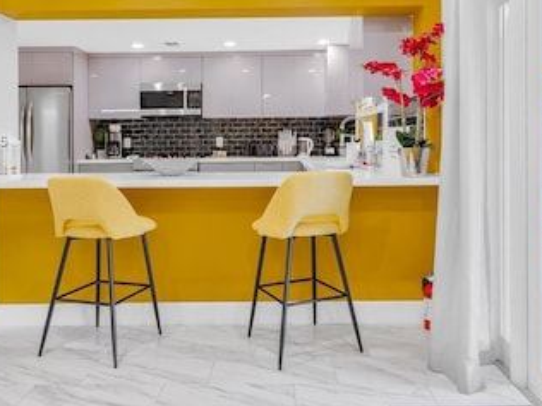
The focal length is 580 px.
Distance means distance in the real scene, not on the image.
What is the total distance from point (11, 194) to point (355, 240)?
86.1 inches

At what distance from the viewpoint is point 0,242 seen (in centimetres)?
388

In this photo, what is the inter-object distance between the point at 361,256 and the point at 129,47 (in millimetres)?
4535

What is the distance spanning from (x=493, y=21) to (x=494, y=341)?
1.68m

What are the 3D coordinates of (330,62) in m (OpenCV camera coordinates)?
(0.70, -1.66, 6.64)

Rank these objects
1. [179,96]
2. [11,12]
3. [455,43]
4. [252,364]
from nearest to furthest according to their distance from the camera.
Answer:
[455,43] < [252,364] < [11,12] < [179,96]

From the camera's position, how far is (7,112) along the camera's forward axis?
153 inches

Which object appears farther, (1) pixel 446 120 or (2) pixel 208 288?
(2) pixel 208 288

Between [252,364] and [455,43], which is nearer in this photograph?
[455,43]

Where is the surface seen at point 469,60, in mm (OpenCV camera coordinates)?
(921, -659, 2541)

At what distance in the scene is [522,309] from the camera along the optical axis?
104 inches

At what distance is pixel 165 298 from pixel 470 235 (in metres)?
2.02

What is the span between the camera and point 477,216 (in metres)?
2.60

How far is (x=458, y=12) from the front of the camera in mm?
2580

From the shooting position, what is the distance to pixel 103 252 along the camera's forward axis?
3803mm

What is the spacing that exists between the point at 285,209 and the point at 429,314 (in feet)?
3.42

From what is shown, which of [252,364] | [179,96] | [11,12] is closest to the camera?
[252,364]

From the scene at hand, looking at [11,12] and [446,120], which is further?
[11,12]

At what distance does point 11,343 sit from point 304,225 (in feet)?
6.11

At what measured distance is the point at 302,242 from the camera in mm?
3703

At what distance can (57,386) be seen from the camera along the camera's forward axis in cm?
300

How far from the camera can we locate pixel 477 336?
269 centimetres

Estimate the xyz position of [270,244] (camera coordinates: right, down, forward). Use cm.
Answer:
(1, 25, 370)
